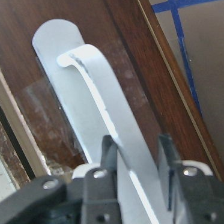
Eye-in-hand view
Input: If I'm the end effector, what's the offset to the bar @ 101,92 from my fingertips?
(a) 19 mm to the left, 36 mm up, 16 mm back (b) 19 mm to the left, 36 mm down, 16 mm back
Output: a
